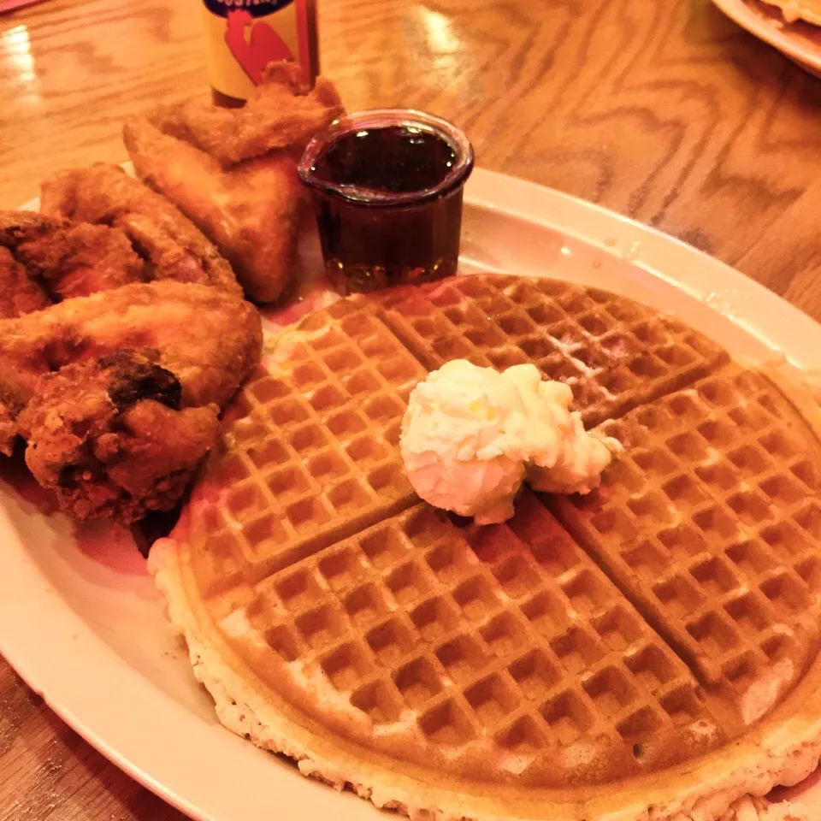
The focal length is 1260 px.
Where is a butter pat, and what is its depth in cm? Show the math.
Location: (495, 440)
Edge pixels: (403, 433), (620, 448)
Size in the image = √((620 - 403)² + (448 - 433)²) = 218 px
True size ≈ 5.5 cm
Depth = focal length × true size / size in the image = 1260 × 5.5 / 218 = 31.8 cm
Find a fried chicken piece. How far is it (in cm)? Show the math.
Location: (115, 436)
Edge pixels: (20, 431), (212, 443)
Size in the image = √((212 - 20)² + (443 - 431)²) = 192 px
True size ≈ 4.9 cm
Depth = focal length × true size / size in the image = 1260 × 4.9 / 192 = 32.2 cm
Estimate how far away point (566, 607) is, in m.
0.316
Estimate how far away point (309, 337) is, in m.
0.380
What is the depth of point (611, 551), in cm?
32.7
